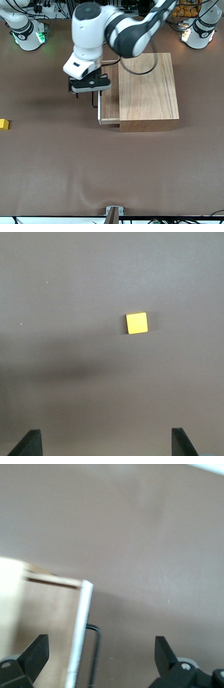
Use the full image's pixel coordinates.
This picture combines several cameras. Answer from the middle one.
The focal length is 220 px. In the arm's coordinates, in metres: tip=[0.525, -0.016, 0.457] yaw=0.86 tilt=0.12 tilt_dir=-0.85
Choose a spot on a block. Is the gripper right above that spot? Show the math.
Block: at (136, 323)
Spot straight below the gripper: (118, 333)
Gap right in the image ≈ 0.049 m
Gap up in the image ≈ 0.033 m
Image right, in the arm's axes = (cos(yaw), sin(yaw)) = (cos(0.86), sin(0.86)) = (0.652, 0.758)
Image up, in the arm's axes = (-sin(yaw), cos(yaw)) = (-0.758, 0.652)
Move = gap right × image right + gap up × image up = 0.049 × (0.652, 0.758) + 0.033 × (-0.758, 0.652) = (0.007, 0.059) m
Target = tip + move = (0.525, -0.016) + (0.007, 0.059) = (0.532, 0.043) m
Distance to move = √(0.007² + 0.059²) = 0.059 m
Lined up (within 0.02 m)? 0.059 ≥ 0.02, so no
